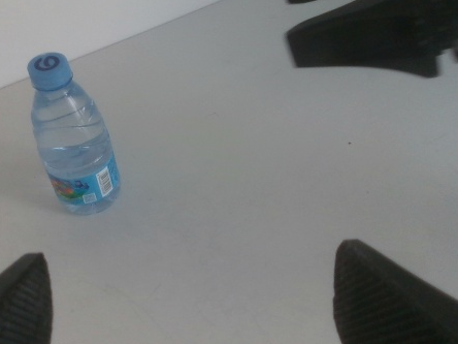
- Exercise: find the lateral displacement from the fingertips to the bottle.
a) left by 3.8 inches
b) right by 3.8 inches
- a) left by 3.8 inches
